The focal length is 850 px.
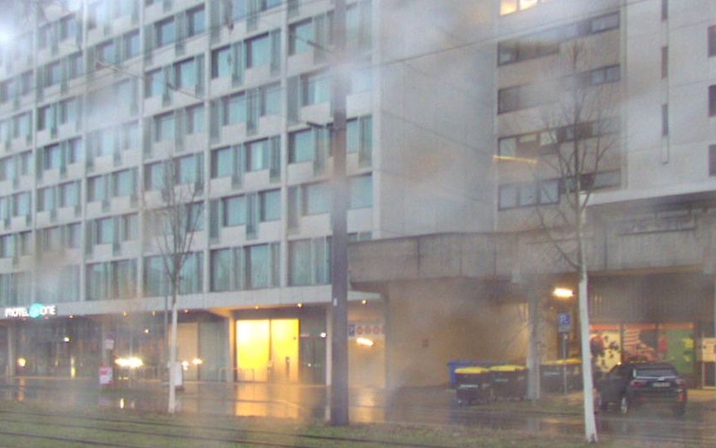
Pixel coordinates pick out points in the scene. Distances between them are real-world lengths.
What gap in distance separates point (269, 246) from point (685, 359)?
20672mm

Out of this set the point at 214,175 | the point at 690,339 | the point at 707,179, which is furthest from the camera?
the point at 214,175

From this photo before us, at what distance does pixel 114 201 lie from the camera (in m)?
53.2

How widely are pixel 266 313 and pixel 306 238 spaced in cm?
610

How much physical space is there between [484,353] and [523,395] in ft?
53.3

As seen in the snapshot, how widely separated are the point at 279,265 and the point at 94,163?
17655mm

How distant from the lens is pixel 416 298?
4305cm

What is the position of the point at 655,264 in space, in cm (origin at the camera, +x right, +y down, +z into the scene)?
(1084, 153, 3287)

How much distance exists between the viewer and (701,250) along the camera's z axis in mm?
32155

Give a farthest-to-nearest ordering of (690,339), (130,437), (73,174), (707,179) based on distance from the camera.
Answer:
(73,174) → (707,179) → (690,339) → (130,437)

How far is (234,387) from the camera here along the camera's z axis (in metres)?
45.3

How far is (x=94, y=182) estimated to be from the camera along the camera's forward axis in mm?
55796

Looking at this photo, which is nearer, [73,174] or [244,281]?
[244,281]

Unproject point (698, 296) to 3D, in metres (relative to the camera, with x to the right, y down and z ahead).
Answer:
(14.62, 3.19, 38.78)

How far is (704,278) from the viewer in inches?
1526

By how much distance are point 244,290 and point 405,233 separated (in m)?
9.51

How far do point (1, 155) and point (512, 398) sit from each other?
147ft

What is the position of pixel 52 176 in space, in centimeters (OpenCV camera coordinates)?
(-2117, -329, 5751)

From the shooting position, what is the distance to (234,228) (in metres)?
47.3

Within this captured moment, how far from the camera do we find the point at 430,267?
3618cm

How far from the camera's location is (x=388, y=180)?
4235 cm

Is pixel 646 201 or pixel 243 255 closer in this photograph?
pixel 646 201

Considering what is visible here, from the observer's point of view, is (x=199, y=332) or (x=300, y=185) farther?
(x=199, y=332)
